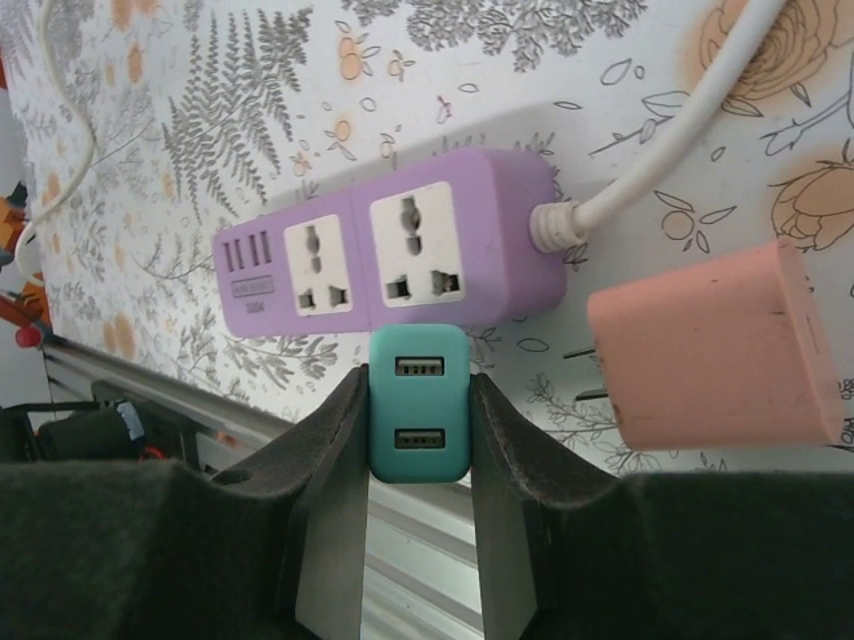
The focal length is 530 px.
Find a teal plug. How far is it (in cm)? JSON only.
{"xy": [419, 440], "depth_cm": 12.9}
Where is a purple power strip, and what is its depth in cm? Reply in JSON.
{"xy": [424, 243], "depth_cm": 15.3}
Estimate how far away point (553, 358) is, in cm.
16.6
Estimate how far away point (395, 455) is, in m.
0.127
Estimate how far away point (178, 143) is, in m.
0.310
